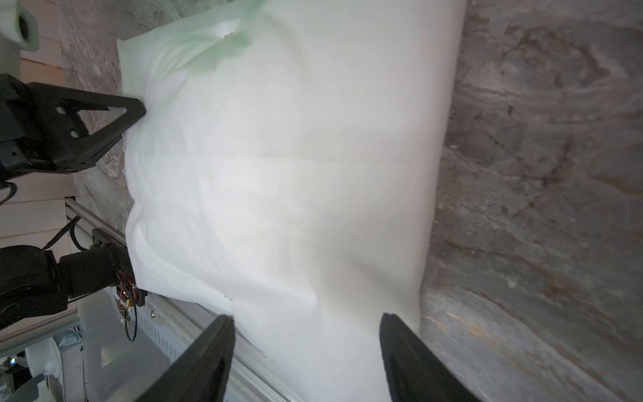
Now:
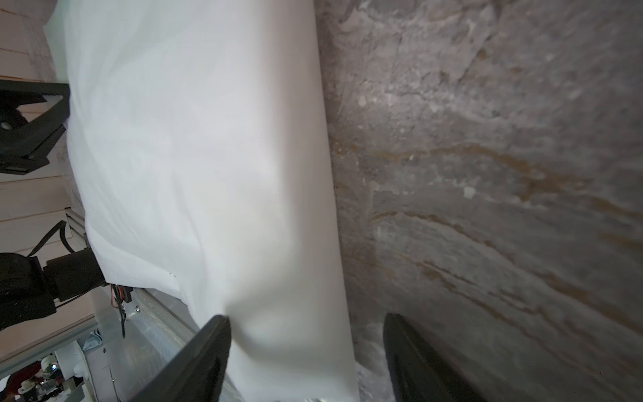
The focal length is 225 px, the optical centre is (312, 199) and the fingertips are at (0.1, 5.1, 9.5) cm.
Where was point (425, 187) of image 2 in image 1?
[480, 274]
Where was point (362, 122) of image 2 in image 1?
[438, 219]
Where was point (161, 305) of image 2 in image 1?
[182, 313]
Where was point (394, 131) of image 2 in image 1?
[462, 231]
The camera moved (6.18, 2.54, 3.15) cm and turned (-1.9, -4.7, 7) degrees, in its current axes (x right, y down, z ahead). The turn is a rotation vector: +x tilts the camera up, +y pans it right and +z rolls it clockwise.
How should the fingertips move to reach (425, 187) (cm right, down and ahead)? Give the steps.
Match in image 1: (480, 274)
Lens distortion: small
Without the rotation = (480, 274) rotated by (1.9, 4.7, -7) degrees = (517, 247)
Disparity in x = 517 - 425 = 92 px
Pixels from centre = 517 - 312 = 205 px
Depth = (focal length * move right - pixels from centre * move ahead) / disparity = (225 * 6.18 - 205 * 3.15) / 92 = (1390.5 - 645.75) / 92 = 744.75 / 92 = 8.1 cm
Right of the camera = (x - centre x) * depth / focal length = (425 - 312) * 8.1 / 225 = 4.1 cm
Down from the camera = (y - centre y) * depth / focal length = (187 - 199) * 8.1 / 225 = -0.4 cm
Offset = (right, down, depth) - fingertips = (4.1, -0.4, 8.1) - (0.1, 5.1, 9.5) = (4.0, -5.5, -1.4) cm
Between the fingers? no
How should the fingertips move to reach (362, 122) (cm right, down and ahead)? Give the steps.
Match in image 1: (438, 219)
Lens distortion: small
Without the rotation = (438, 219) rotated by (1.9, 4.7, -7) degrees = (464, 195)
Disparity in x = 464 - 362 = 102 px
Pixels from centre = 464 - 312 = 152 px
Depth = (focal length * move right - pixels from centre * move ahead) / disparity = (225 * 6.18 - 152 * 3.15) / 102 = (1390.5 - 478.8) / 102 = 911.7 / 102 = 8.9 cm
Right of the camera ~ 2.0 cm
Down from the camera ~ -2.8 cm
Offset = (right, down, depth) - fingertips = (2.0, -2.8, 8.9) - (0.1, 5.1, 9.5) = (1.9, -7.9, -0.6) cm
Between the fingers? no
